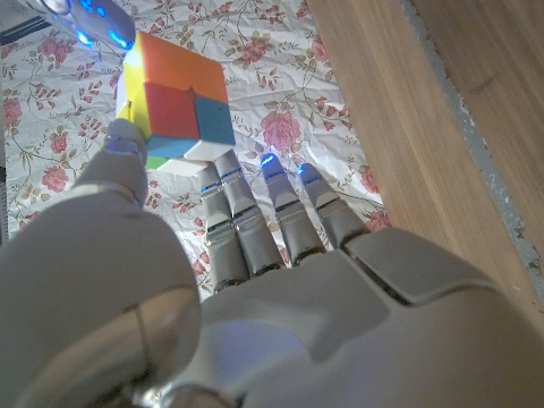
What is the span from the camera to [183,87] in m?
0.129

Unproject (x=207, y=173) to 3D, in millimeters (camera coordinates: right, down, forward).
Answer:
(-39, -17, 153)

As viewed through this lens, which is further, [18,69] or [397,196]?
[18,69]

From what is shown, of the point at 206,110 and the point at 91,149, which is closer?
the point at 206,110

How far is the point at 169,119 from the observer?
119 millimetres

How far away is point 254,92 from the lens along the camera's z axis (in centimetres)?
56.6

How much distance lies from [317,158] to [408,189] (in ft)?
0.629

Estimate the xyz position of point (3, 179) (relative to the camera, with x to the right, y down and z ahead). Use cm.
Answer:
(-135.0, -11.2, 122.9)

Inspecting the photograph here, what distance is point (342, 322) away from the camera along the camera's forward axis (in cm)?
5.8

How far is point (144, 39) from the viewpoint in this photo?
0.121m

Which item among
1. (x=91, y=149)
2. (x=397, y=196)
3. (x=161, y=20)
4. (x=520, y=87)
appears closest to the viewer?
(x=520, y=87)

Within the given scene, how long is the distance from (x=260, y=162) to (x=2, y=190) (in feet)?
4.828

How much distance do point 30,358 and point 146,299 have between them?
16 mm

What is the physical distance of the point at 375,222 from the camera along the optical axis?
485mm

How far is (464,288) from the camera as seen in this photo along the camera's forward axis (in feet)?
0.189

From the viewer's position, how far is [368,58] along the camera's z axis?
1.233 feet

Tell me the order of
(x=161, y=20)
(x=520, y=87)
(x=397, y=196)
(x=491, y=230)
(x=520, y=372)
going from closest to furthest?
(x=520, y=372), (x=520, y=87), (x=491, y=230), (x=397, y=196), (x=161, y=20)

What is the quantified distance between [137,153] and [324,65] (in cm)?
54.6

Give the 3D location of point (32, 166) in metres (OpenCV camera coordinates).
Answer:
(-0.588, -0.085, 0.602)

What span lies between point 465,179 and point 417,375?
0.897 feet

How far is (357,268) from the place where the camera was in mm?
74

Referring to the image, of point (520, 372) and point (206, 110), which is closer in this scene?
point (520, 372)

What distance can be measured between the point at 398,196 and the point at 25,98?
0.923m
